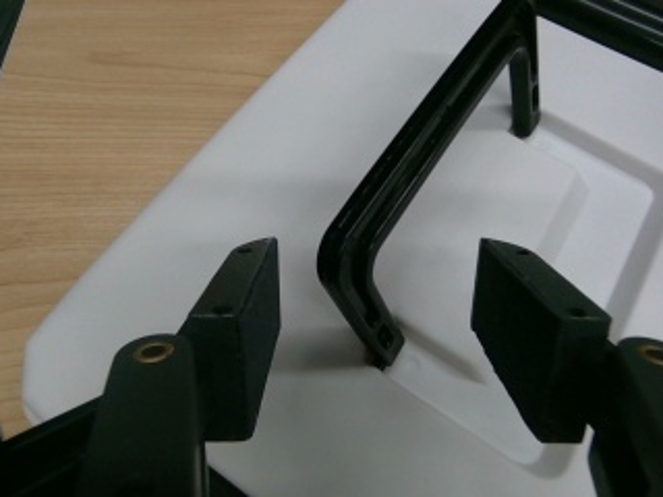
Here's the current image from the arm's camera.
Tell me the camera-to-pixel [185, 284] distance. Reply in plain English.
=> That's 5in.
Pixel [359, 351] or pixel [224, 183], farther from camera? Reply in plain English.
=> Probably pixel [224, 183].
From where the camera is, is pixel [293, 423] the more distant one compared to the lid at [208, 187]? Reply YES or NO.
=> NO
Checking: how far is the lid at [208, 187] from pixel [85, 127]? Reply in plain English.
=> Around 3in, point to point.
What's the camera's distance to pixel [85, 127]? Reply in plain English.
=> Around 7in.
